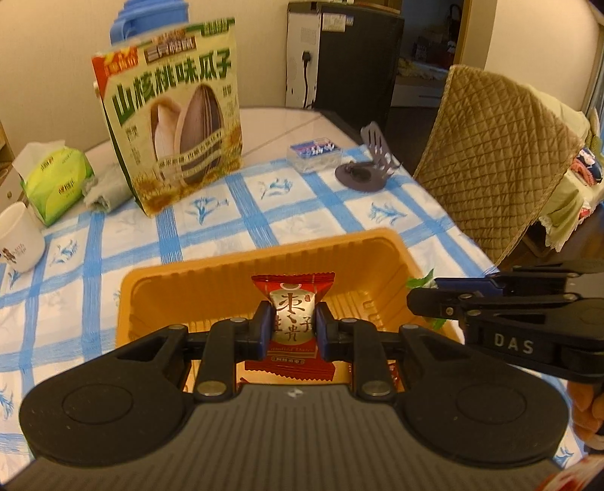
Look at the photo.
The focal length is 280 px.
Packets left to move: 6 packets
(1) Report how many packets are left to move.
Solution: There are 6 packets left to move.
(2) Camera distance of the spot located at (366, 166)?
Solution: 47.7 centimetres.
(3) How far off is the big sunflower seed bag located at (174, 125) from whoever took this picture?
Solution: 32.4 centimetres.
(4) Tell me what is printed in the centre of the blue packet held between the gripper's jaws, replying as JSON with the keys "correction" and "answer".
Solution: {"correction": "The packet between the jaws is red, not blue.", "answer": "Dark characters on a pale cream patch"}
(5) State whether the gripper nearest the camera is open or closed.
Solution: The gripper is partly closed, with its jaws on either side of a small packet.
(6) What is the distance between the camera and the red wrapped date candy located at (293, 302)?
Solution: 13.4 centimetres.
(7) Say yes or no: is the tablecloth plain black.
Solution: No, the tablecloth is white with a blue pattern.
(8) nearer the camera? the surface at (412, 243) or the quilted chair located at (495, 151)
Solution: The surface at (412, 243).
